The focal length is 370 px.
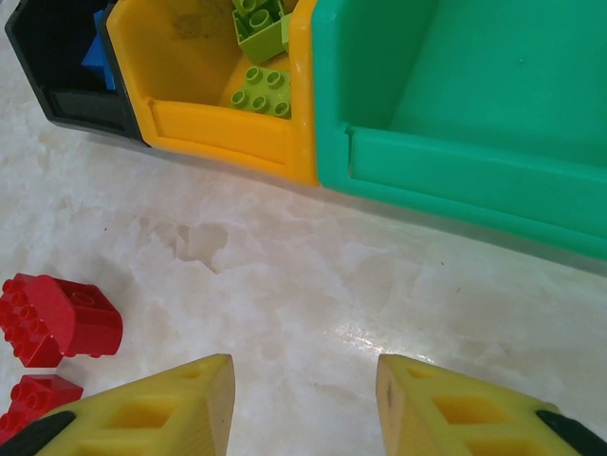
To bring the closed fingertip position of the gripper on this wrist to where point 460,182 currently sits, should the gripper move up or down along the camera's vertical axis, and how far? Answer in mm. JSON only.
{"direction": "up", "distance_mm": 52}

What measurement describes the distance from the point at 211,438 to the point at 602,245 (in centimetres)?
12.2

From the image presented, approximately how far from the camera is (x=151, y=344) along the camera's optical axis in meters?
0.212

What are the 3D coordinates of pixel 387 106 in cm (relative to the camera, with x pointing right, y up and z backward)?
(4.0, 5.9, -17.6)

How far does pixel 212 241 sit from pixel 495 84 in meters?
0.167

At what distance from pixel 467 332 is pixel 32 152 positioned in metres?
0.383

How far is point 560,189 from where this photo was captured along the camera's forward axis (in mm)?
114

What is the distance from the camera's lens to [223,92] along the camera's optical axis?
24.8 centimetres

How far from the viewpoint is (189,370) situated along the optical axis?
0.081m

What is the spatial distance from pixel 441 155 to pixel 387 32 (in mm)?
63

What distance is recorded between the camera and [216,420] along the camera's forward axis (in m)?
0.077

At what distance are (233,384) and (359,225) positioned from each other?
0.354 ft

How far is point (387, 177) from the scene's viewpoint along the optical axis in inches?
5.63

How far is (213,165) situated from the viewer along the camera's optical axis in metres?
0.237

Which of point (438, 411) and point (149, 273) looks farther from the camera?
point (149, 273)

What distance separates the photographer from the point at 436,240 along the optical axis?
165mm

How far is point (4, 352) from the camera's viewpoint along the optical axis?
26.2 cm

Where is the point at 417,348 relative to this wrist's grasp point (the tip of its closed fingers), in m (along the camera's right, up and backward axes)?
(0.047, -0.013, -0.061)

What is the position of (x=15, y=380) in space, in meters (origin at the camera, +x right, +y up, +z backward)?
(-0.194, -0.100, -0.248)

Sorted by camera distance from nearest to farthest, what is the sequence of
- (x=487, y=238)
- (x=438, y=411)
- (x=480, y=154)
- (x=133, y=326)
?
(x=438, y=411), (x=480, y=154), (x=487, y=238), (x=133, y=326)

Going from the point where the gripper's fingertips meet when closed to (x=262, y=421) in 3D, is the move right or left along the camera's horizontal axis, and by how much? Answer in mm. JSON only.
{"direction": "left", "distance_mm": 20}

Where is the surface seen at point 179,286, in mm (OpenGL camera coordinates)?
(-72, -32, -217)

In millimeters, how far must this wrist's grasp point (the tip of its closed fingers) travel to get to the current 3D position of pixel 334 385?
78

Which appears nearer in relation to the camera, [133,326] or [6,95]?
[133,326]

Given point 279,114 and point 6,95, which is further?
point 6,95

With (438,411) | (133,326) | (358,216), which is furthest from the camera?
(133,326)
